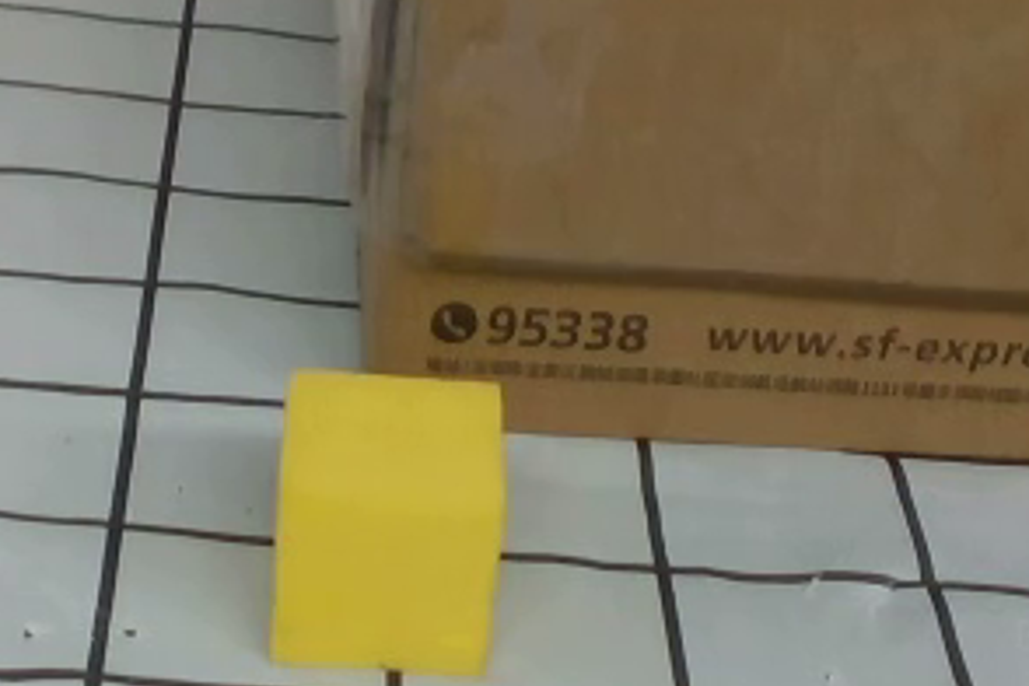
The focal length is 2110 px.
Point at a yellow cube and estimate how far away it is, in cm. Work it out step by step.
Pixel: (390, 488)
Edge pixels: (381, 666), (400, 380)
Apparent size = √((400 - 381)² + (666 - 380)²) = 287 px
Physical size ≈ 4.7 cm
Distance from the camera = focal length × physical size / apparent size = 2110 × 4.7 / 287 = 34.6 cm
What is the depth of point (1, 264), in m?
0.429
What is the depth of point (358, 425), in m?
0.339
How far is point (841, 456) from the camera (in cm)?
40.8
